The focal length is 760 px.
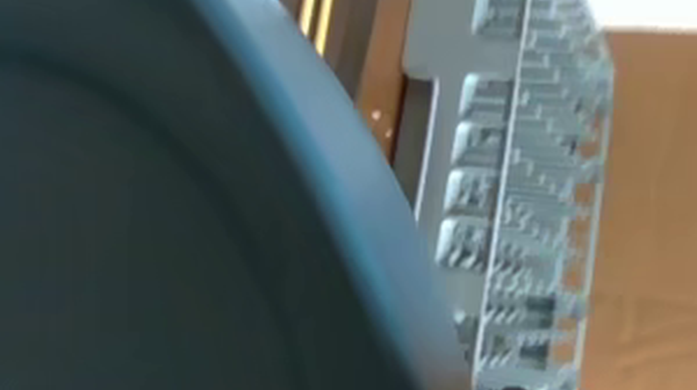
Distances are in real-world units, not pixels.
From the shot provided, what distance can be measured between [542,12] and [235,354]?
0.683 meters

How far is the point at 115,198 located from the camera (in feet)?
0.409

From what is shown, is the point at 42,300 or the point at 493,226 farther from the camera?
the point at 493,226

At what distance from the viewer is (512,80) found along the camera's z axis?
1.933ft

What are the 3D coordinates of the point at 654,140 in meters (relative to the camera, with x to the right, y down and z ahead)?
(0.454, -0.080, 1.066)

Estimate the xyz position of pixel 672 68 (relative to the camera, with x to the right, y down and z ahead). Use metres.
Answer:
(0.489, -0.191, 1.074)

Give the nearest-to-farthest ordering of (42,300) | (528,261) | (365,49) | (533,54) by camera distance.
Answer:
(42,300) < (365,49) < (533,54) < (528,261)

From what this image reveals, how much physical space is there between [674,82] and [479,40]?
1.976 ft

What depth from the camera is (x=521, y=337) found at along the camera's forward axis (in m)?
0.943

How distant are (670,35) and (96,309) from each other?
1124mm

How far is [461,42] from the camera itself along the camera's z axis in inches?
24.01

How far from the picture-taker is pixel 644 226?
105.0cm

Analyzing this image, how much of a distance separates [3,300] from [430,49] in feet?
1.691

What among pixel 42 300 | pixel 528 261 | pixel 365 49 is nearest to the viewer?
pixel 42 300

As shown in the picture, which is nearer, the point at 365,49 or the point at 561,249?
the point at 365,49

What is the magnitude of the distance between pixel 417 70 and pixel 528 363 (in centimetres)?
49.7

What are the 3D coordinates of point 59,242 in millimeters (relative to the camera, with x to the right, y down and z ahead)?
(-46, 7, 131)

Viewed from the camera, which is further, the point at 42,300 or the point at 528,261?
the point at 528,261

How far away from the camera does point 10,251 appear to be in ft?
0.445

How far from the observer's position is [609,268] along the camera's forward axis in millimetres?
1060

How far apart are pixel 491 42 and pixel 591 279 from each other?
537 millimetres

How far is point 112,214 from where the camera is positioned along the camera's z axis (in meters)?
0.125

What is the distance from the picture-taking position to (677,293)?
1.014 meters
